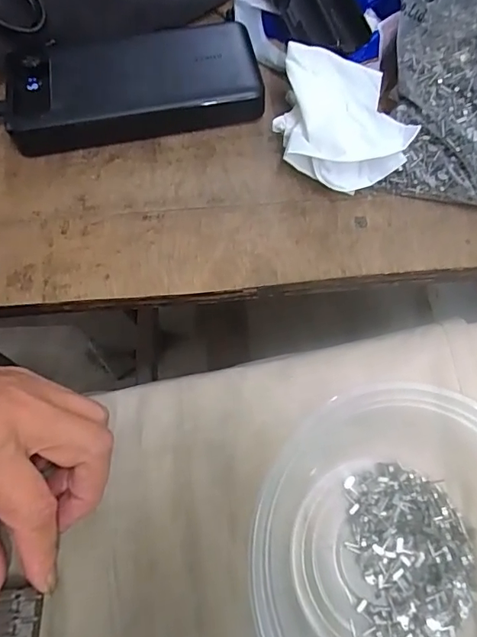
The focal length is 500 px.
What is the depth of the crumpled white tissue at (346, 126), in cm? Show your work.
Edges: (286, 73), (420, 128)
True span ≈ 8.7 cm
Span in the image = √((420 - 286)² + (128 - 73)²) = 145 px
Distance = focal length · true span / span in the image = 500 · 8.7 / 145 = 30.0 cm
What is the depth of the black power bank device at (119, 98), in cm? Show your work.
Edges: (4, 111), (259, 70)
True span ≈ 16.6 cm
Span in the image = √((259 - 4)² + (111 - 70)²) = 258 px
Distance = focal length · true span / span in the image = 500 · 16.6 / 258 = 32.2 cm
